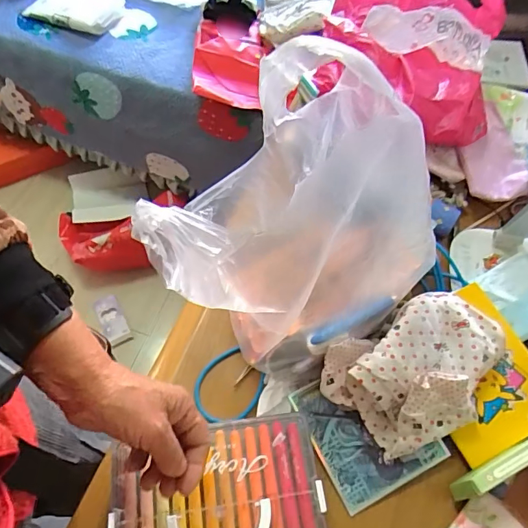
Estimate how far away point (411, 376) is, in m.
0.471
